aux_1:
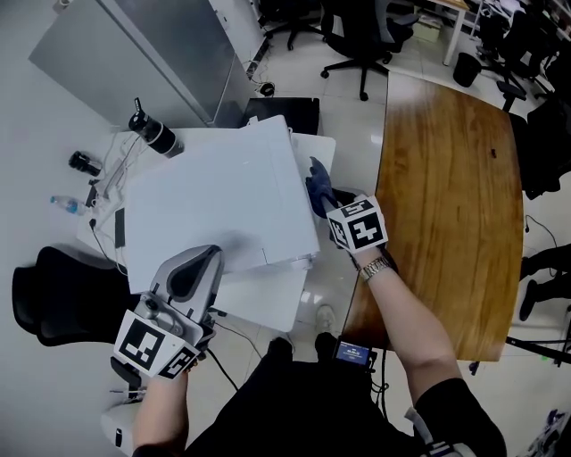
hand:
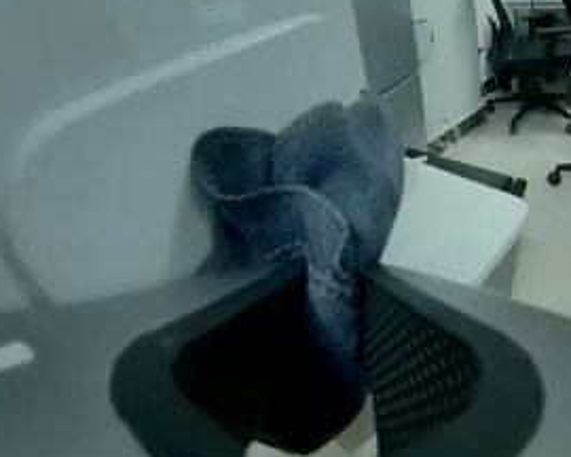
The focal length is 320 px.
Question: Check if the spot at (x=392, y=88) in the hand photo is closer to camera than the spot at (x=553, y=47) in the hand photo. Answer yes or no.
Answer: yes

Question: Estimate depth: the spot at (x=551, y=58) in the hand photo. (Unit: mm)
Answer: Approximately 1160 millimeters.

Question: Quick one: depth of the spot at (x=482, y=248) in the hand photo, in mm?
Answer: It's roughly 255 millimeters from the lens.

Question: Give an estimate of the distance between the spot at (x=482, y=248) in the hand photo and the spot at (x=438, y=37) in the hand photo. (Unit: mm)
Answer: approx 1534 millimeters

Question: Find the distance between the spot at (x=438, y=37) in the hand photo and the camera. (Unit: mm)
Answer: Around 1285 millimeters.

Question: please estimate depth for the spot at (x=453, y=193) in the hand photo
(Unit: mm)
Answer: The camera is 318 millimeters from the spot at (x=453, y=193) in the hand photo.

